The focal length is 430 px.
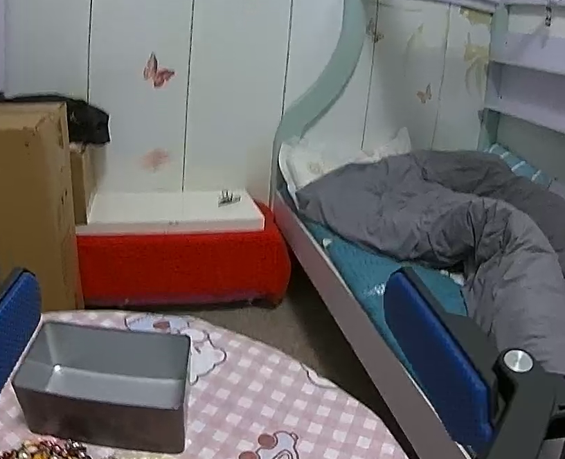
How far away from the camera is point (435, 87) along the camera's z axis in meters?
1.864

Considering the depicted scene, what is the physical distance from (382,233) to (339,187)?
296 mm

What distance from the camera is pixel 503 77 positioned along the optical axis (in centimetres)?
186.6

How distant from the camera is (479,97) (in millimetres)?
1963

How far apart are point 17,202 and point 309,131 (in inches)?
47.28

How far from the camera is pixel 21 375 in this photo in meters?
0.300

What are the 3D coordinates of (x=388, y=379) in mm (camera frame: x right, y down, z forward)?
(255, 356, 944)

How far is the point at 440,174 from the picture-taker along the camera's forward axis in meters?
1.532

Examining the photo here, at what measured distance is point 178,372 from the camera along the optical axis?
40.3 cm

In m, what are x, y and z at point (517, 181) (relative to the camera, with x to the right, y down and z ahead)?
(0.867, -0.133, 1.395)

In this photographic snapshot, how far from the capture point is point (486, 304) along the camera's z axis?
88.6 cm

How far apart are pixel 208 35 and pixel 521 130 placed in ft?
5.091

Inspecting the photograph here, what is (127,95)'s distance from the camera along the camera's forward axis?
149.8 centimetres

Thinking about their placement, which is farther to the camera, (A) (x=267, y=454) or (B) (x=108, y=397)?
(B) (x=108, y=397)

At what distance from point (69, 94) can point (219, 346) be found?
4.477 ft

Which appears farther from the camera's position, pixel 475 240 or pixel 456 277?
pixel 456 277

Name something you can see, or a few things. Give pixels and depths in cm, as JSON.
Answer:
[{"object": "box", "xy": [109, 381], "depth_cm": 38.9}]

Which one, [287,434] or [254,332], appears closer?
[287,434]
